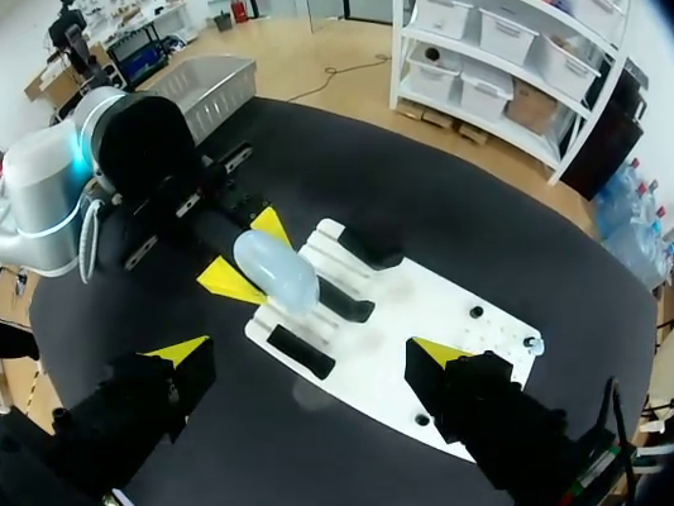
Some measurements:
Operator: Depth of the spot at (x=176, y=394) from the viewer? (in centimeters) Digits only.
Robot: 6.6
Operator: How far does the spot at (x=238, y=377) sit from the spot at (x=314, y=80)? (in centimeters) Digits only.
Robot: 205.5
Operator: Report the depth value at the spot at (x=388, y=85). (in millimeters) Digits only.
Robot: 1641
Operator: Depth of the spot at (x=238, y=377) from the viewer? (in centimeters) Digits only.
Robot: 24.1
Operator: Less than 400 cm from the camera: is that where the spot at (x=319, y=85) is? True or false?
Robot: True
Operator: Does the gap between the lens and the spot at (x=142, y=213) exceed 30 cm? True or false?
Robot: False
